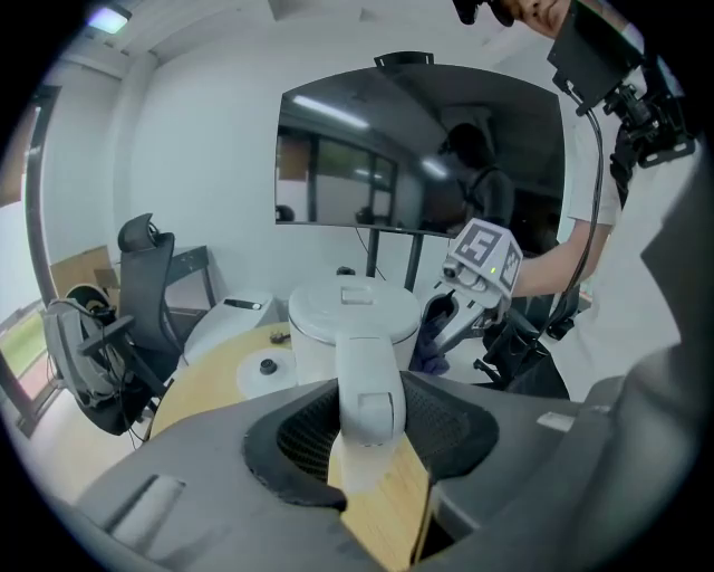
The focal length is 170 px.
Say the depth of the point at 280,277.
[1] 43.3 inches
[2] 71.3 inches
1

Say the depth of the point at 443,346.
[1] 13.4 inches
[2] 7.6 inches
2

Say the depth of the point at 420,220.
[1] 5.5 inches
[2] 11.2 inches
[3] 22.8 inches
3

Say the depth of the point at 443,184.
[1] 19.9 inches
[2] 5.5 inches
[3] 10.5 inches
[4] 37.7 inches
1

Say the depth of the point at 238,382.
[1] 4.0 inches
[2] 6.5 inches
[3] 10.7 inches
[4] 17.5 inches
3

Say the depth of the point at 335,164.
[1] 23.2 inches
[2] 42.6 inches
1

